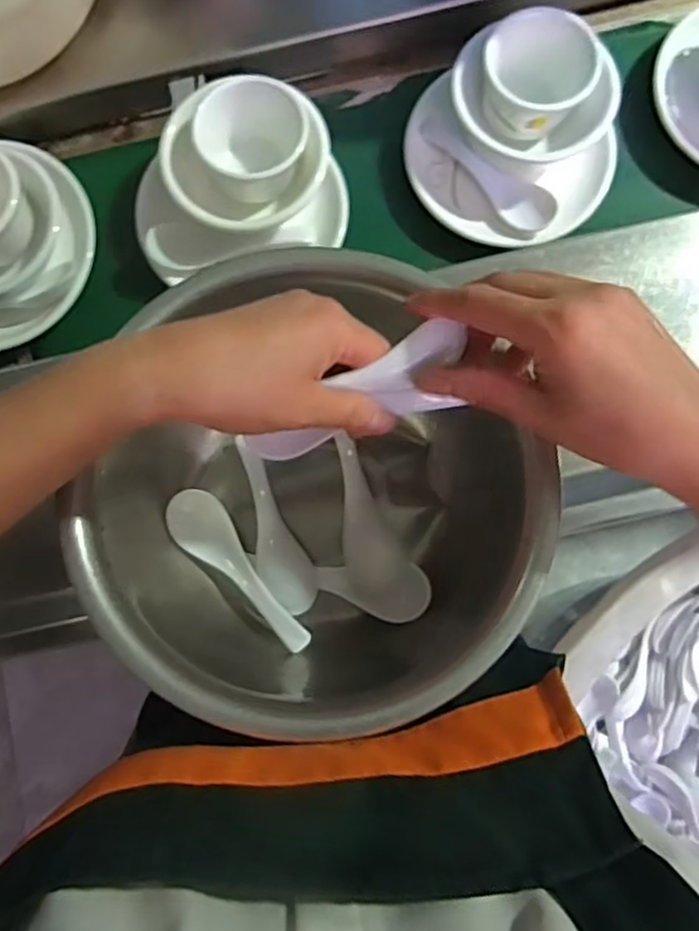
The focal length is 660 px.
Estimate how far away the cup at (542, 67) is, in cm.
45.8
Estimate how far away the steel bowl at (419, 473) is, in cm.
37.6
